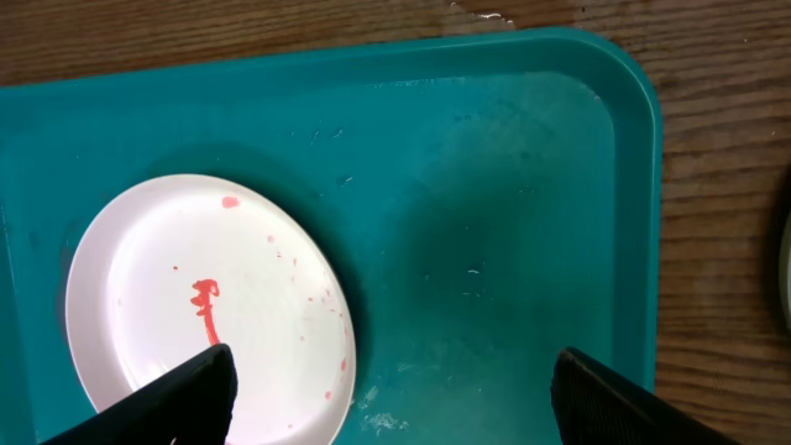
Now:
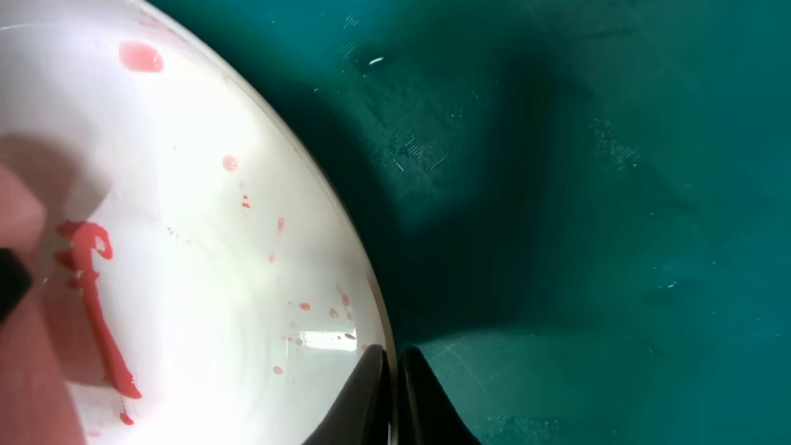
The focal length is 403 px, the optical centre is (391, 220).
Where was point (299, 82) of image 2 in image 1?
[314, 191]
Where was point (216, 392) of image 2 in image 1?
[278, 344]
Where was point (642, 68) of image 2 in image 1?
[442, 175]
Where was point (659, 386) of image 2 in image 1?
[485, 312]
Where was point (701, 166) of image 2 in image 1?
[473, 210]
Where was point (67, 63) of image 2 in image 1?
[220, 192]
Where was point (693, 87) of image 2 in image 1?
[462, 180]
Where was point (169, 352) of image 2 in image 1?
[255, 325]
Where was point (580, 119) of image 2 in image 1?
[424, 196]
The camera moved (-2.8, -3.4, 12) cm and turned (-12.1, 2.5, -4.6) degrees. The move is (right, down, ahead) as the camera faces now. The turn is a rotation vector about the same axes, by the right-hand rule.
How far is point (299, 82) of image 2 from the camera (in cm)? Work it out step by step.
Same point in image 1: (314, 191)
Lens distortion: small
Without the rotation = (314, 191) rotated by (12.1, -2.5, 4.6) degrees = (298, 95)
Disparity in y = 95 - 82 = 13 px
Pixels from centre = 95 - 220 = -125 px
Depth = (focal length × move down - pixels from centre × move ahead) / disparity = (403 × (-3.4) - (-125) × 12) / 13 = (-1370.2 - (-1500)) / 13 = 129.8 / 13 = 10.0 cm
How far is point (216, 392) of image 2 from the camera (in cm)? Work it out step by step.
Same point in image 1: (278, 344)
Lens distortion: small
Without the rotation = (278, 344) rotated by (12.1, -2.5, 4.6) degrees = (258, 247)
Disparity in y = 247 - 392 = -145 px
Pixels from centre = 247 - 220 = 27 px
Depth = (focal length × move down - pixels from centre × move ahead) / disparity = (403 × (-3.4) - 27 × 12) / (-145) = (-1370.2 - 324) / (-145) = -1694.2 / (-145) = 11.7 cm
